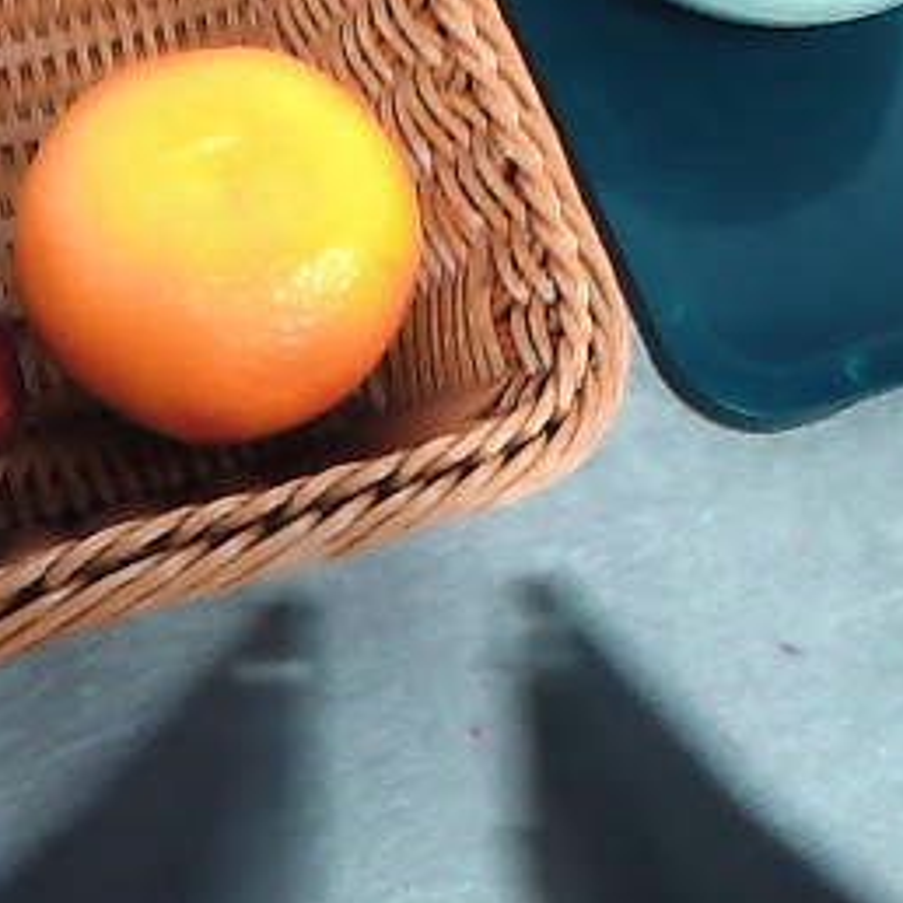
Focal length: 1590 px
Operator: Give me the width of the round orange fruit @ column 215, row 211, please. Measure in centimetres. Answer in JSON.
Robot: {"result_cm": 7}
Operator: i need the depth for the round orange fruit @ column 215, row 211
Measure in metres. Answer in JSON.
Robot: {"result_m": 0.28}
